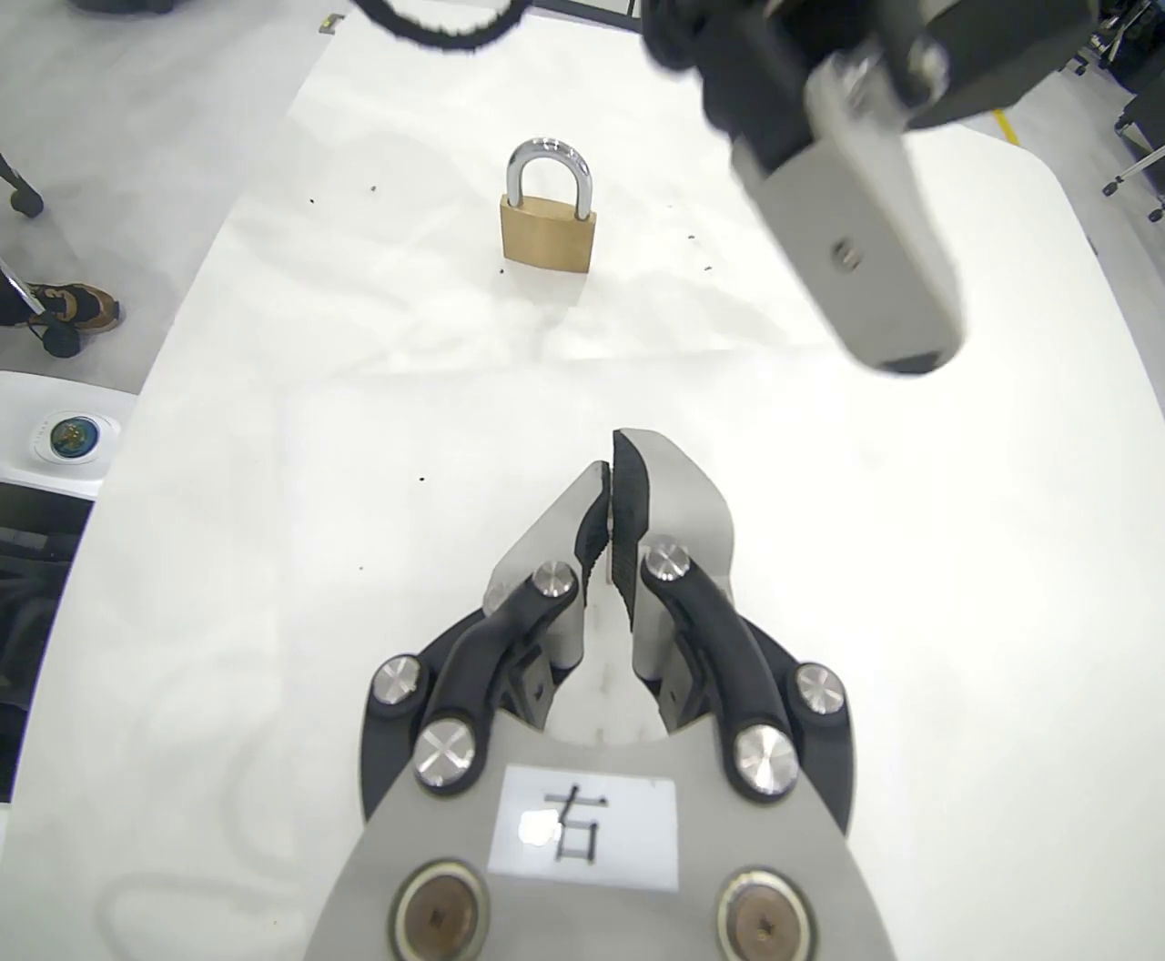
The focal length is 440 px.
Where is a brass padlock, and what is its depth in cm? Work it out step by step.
Position in the image: (548, 231)
Edges: (539, 267), (558, 140)
Apparent span = √((558 - 539)² + (267 - 140)²) = 128 px
Real span ≈ 5.7 cm
Depth = focal length · real span / apparent span = 440 · 5.7 / 128 = 19.6 cm
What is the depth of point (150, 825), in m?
0.122
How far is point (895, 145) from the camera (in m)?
0.063
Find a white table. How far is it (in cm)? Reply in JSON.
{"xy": [274, 474], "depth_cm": 17.0}
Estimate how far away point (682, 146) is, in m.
0.277
